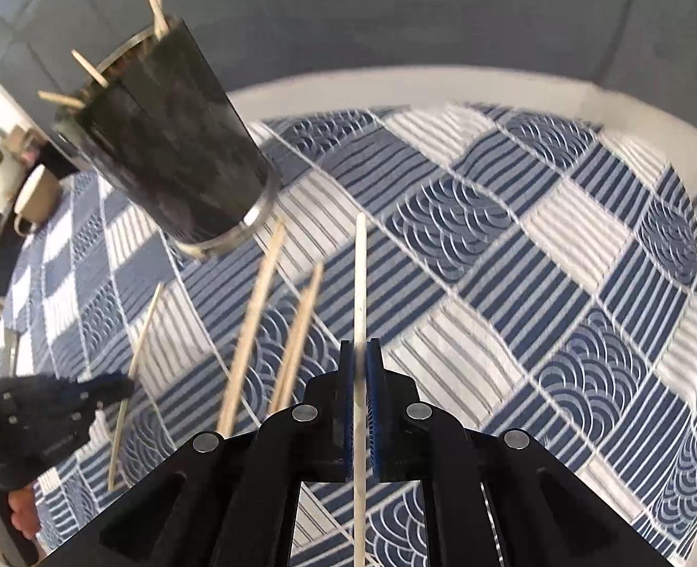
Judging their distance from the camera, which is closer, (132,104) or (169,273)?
(132,104)

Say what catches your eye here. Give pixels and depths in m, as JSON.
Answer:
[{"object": "holder", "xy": [168, 134], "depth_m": 0.146}]

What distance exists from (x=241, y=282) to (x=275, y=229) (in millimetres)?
48

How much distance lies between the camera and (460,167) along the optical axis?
22.6cm

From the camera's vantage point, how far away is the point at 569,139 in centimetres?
21.4

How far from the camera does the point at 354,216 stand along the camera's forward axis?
22.7cm

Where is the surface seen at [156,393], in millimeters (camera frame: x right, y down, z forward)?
(-149, 87, 206)

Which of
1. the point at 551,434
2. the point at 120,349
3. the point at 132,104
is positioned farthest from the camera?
the point at 120,349

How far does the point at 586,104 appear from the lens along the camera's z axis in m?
0.240

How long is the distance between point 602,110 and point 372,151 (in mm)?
284

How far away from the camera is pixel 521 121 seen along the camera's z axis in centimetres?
23.1

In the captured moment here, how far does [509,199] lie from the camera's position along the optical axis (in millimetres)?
207

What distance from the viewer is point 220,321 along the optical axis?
0.716ft

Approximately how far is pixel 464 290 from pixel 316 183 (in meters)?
0.141

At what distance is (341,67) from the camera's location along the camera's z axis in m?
0.288

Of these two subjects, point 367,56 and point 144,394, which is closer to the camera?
point 144,394

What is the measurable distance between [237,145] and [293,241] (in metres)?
0.081

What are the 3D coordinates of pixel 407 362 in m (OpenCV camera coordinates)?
(0.034, 0.046, 0.182)
